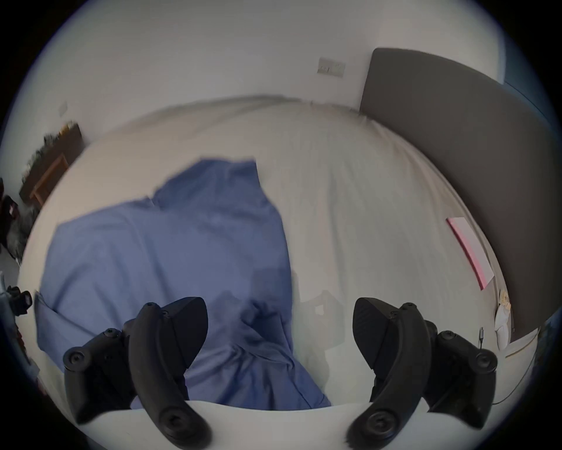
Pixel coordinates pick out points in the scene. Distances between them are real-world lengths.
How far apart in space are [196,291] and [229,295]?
1.69 inches

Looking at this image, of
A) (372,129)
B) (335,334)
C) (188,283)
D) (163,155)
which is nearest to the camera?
(335,334)

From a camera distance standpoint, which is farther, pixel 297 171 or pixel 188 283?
pixel 297 171

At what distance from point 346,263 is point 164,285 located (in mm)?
243

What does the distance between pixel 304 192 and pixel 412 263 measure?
0.226 m

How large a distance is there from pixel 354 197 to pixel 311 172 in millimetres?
101

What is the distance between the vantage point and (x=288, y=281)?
0.189m

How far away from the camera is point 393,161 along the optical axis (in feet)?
1.404

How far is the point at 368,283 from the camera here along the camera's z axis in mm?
195

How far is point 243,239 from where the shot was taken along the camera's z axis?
21.9cm

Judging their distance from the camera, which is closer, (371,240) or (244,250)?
(244,250)

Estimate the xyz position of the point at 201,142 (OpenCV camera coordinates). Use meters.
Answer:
(-0.223, -0.229, 0.392)

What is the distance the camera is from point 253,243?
0.216 meters

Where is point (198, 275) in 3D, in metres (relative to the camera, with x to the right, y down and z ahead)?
(-0.103, 0.063, 0.184)

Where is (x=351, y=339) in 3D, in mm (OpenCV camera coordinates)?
(82, 133, 151)

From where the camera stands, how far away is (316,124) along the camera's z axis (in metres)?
0.536

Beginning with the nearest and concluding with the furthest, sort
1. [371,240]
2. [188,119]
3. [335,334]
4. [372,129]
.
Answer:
[335,334] < [371,240] < [188,119] < [372,129]

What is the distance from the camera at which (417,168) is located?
1.422 feet

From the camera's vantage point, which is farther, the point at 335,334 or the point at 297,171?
the point at 297,171

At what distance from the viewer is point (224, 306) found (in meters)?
0.165

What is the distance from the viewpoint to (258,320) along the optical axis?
16.1cm

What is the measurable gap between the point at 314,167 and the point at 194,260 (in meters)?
0.293

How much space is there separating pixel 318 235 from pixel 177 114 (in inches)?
36.32
